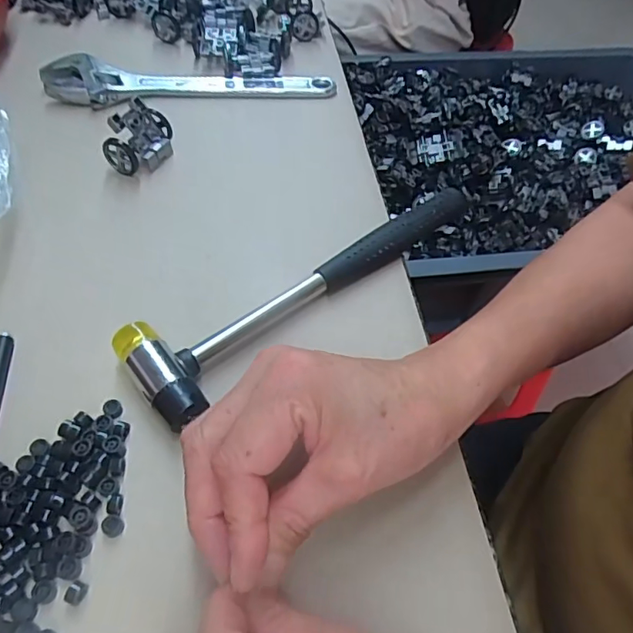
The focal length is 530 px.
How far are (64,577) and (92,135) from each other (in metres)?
0.32

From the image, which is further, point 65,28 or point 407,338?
point 65,28

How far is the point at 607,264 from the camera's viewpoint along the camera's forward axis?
0.980 ft

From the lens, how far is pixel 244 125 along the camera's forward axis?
433mm

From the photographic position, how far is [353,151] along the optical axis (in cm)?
41.5

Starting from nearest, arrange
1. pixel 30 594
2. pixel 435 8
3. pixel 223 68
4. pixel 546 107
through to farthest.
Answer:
1. pixel 30 594
2. pixel 223 68
3. pixel 546 107
4. pixel 435 8

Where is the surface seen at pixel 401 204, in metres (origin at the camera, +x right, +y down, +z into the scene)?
(0.094, -0.124, 0.586)

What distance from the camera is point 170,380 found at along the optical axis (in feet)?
0.86

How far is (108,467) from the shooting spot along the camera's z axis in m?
0.25

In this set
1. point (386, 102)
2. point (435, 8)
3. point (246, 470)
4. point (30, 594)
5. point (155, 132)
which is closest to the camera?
point (246, 470)

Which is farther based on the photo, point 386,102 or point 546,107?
point 546,107

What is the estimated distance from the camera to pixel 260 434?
0.20 meters

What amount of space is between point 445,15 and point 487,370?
34.14 inches

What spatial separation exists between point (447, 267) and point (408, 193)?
0.11 meters

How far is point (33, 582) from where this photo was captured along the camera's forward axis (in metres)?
0.22

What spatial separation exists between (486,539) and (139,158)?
33.0 centimetres

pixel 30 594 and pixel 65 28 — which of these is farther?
pixel 65 28

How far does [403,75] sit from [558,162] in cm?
23.6

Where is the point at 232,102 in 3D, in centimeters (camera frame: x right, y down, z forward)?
(-7.2, -18.2, 45.0)

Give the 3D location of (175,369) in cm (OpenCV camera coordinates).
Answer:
(-7.2, 2.7, 27.0)

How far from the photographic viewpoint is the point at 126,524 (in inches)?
9.57

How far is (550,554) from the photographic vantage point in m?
0.26

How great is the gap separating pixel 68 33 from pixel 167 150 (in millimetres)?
232
